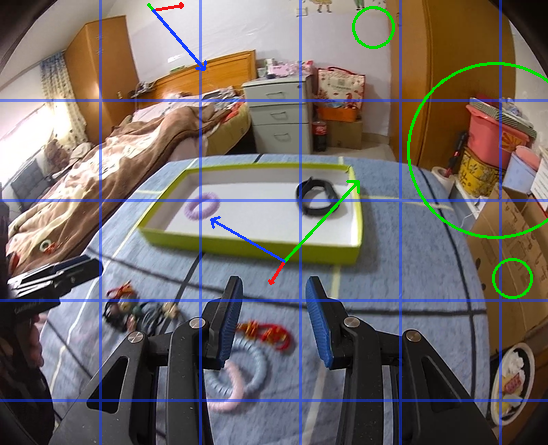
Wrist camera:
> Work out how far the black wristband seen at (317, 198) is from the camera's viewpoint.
The depth is 28.0 cm.
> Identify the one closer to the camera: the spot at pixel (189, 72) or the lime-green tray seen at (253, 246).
I'd say the lime-green tray seen at (253, 246).
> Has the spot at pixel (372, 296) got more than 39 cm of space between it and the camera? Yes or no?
no
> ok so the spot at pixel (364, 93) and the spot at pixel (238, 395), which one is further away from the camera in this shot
The spot at pixel (364, 93).
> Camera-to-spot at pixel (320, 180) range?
28.0 cm or so.
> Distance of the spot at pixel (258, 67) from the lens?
132.4 cm.
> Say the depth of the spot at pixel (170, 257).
That's 24.0 cm.
